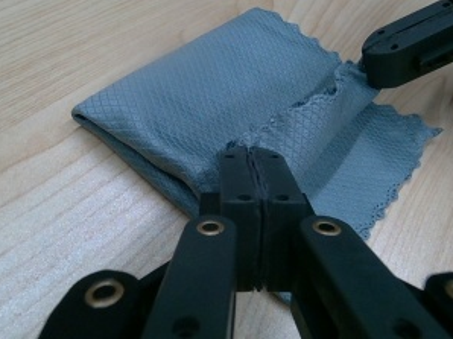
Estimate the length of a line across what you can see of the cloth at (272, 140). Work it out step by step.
Physical size ≈ 11.9 cm
Opposite edges: (165, 56), (375, 220)
Size in the image = √((375 − 165)² + (220 − 56)²) = 266 px
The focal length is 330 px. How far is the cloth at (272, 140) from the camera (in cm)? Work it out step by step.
Distance from the camera = focal length × physical size / size in the image = 330 × 11.9 / 266 = 14.8 cm
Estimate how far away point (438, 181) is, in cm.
15.6
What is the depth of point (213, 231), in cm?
7.0
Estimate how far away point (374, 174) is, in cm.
14.8
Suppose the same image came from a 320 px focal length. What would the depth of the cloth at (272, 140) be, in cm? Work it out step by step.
Distance from the camera = focal length × physical size / size in the image = 320 × 11.9 / 266 = 14.3 cm
